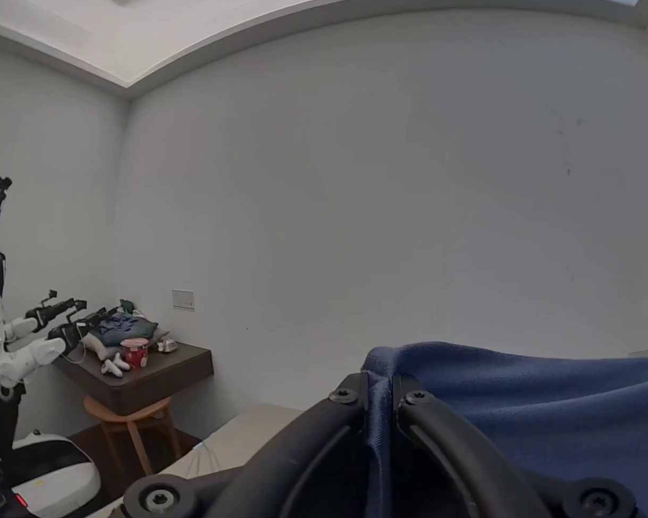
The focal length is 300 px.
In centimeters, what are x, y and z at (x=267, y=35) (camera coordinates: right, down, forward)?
(-35.3, -116.2, 131.4)

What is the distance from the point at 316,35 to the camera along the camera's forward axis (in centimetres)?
126.5

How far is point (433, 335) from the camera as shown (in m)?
1.084

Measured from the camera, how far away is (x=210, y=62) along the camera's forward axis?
4.960 feet

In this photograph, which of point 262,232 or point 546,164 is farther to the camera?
point 262,232

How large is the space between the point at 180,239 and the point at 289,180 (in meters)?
0.722

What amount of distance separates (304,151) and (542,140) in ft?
3.268

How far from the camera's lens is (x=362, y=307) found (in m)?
1.189

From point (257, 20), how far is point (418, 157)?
1111 mm

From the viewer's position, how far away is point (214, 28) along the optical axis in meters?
1.450

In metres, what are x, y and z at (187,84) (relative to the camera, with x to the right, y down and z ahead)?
(-0.890, -1.047, 1.581)

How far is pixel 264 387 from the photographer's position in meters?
1.383

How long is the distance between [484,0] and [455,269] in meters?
1.244

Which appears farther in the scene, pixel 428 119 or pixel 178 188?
pixel 178 188

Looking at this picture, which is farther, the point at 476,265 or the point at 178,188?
the point at 178,188

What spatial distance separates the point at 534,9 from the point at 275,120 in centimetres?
136.8

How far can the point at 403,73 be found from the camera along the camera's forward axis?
110.8cm

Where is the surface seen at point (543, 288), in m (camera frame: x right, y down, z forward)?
(0.806, 0.120, 0.918)

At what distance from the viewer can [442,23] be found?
1031 mm

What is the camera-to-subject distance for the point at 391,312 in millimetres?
1145

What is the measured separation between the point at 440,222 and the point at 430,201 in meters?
0.091
